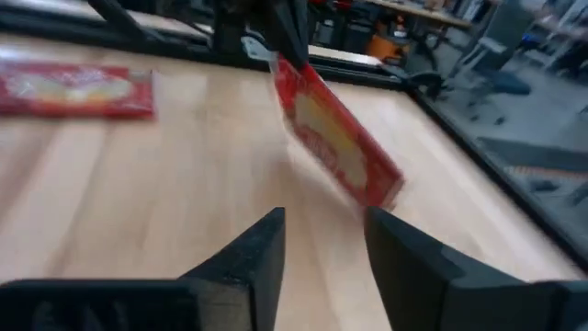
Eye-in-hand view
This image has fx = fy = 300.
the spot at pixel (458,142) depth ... 472 millimetres.
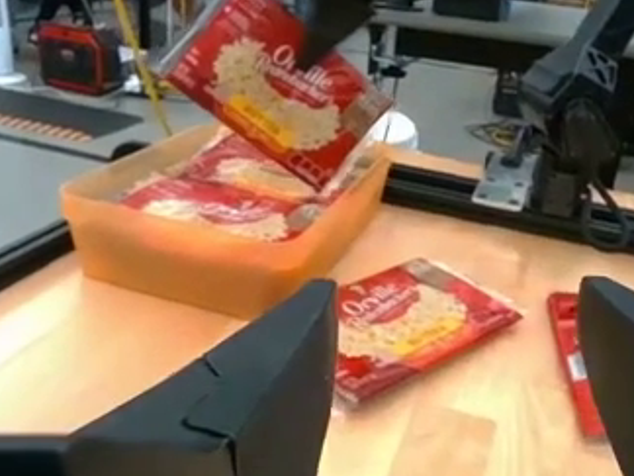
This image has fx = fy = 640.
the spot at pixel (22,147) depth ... 3167 millimetres.
